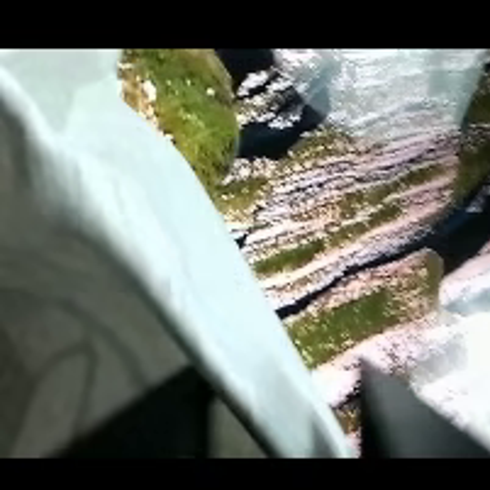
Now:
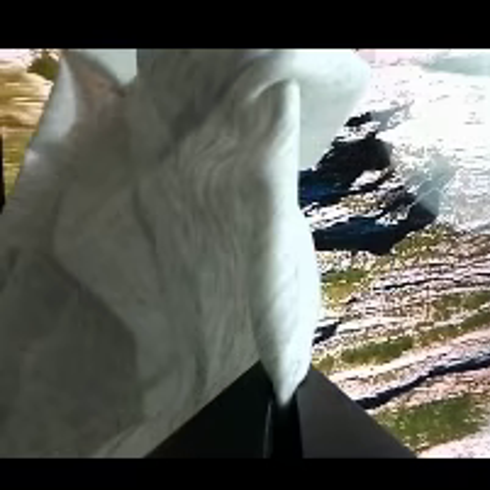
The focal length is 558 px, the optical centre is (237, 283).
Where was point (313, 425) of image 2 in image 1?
on the gripper
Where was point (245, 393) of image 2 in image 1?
on the gripper
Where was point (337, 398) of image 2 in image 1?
on the gripper
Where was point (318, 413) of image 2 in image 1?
on the gripper
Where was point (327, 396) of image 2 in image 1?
on the gripper
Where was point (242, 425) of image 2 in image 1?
on the gripper
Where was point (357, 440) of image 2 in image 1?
on the gripper
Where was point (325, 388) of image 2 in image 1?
on the gripper
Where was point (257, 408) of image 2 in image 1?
on the gripper
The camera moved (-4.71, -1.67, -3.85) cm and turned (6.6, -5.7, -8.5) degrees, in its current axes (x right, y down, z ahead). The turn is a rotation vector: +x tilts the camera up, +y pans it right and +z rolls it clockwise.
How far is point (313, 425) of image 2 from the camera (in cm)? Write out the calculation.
Match in image 1: it moves with the camera, so can't triangulate
Depth by eye ~ 11.8 cm
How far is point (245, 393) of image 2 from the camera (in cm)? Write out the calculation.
Match in image 1: it moves with the camera, so can't triangulate
Depth by eye ~ 13.3 cm
